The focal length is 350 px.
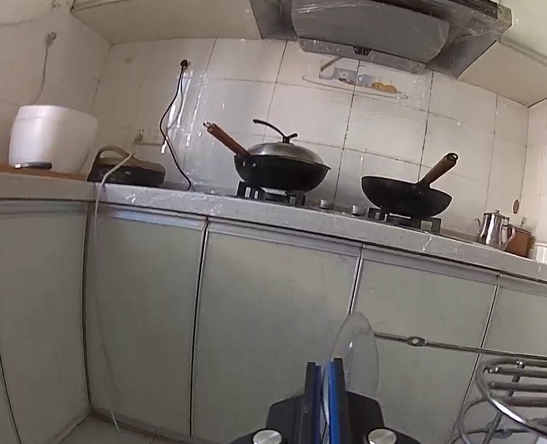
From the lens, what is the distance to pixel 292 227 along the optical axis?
2.668 feet

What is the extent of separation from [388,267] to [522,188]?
0.984 m

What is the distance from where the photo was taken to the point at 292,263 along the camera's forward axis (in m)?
0.822

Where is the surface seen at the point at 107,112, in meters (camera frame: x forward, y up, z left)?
(1.491, 0.559, 0.816)

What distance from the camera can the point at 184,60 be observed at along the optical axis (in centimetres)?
144.7

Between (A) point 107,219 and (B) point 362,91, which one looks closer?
(A) point 107,219

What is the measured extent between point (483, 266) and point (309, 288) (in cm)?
45.4

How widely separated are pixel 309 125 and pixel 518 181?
957 mm

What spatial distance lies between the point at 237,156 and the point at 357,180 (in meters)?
0.530

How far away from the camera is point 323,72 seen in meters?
1.370

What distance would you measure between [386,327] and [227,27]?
133.0 centimetres

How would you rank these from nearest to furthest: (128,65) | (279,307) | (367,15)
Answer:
(279,307) → (367,15) → (128,65)

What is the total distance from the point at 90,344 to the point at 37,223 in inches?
16.74

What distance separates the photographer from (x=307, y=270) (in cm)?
81.7

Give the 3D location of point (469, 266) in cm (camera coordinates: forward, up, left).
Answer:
(76.7, -10.0, -49.5)

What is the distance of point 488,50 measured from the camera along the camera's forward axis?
988 millimetres

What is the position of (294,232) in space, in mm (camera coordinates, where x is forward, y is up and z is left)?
(822, -25, -50)

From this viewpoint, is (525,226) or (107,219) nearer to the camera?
(107,219)

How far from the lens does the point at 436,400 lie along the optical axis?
774 millimetres

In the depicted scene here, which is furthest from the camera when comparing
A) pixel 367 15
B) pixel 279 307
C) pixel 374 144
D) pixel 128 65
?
pixel 128 65

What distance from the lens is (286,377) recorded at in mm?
824

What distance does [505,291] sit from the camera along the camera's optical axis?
29.65 inches

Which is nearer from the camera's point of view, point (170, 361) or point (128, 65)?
point (170, 361)
